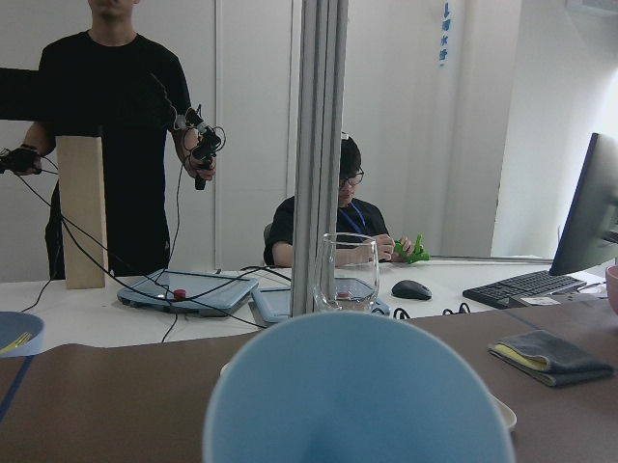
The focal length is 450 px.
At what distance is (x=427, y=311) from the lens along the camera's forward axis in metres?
1.135

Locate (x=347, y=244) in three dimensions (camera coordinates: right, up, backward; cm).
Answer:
(4.2, -1.2, -50.0)

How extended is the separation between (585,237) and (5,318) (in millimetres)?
1215

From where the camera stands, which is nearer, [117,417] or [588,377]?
[117,417]

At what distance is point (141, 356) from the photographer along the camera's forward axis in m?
0.621

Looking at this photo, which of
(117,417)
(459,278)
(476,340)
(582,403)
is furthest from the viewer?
(459,278)

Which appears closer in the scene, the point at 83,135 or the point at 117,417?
the point at 117,417

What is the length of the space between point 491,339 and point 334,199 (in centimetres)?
34.9

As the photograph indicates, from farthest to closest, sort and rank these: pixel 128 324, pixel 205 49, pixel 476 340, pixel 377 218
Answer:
pixel 205 49, pixel 377 218, pixel 128 324, pixel 476 340

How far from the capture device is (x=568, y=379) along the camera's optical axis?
1.963 feet

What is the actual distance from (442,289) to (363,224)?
1.511ft

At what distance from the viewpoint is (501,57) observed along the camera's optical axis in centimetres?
231.2

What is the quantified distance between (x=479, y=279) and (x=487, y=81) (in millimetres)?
1392

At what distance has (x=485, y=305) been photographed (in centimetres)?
119.5

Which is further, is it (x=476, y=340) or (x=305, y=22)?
(x=476, y=340)

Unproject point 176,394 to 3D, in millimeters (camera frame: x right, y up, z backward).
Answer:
(-158, -192, -534)

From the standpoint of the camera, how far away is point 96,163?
113.0cm

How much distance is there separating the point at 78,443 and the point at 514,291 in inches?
44.37

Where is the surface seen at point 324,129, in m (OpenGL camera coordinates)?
(0.023, 0.154, -0.661)

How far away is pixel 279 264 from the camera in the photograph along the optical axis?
1.473 meters

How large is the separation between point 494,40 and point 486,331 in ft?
6.793

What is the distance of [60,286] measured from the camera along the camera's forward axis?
3.834 ft

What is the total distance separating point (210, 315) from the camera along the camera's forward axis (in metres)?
1.017
